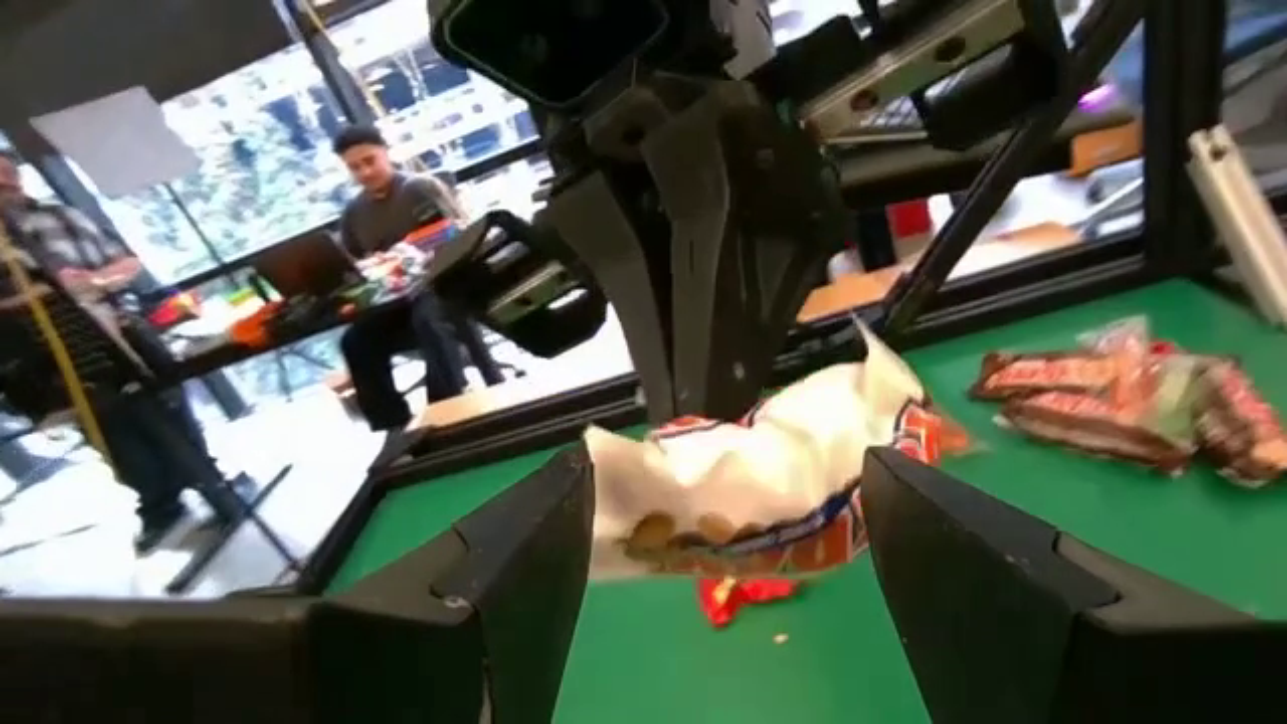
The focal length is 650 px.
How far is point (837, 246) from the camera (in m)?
0.175
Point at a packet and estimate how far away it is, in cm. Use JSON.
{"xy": [726, 495], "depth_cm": 11.7}
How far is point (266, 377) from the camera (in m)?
3.462
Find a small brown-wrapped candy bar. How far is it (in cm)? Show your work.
Pixel: (1070, 419)
Edge pixels: (1091, 453), (1105, 403)
Size in pixels = √((1105 - 1091)² + (453 - 403)²) = 52 px
Real size ≈ 3.1 cm
Distance from the camera = focal length × real size / size in pixels = 650 × 3.1 / 52 = 38.8 cm
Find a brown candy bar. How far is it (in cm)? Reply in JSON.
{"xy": [1239, 429], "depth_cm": 33.3}
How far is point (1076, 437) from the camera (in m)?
0.381
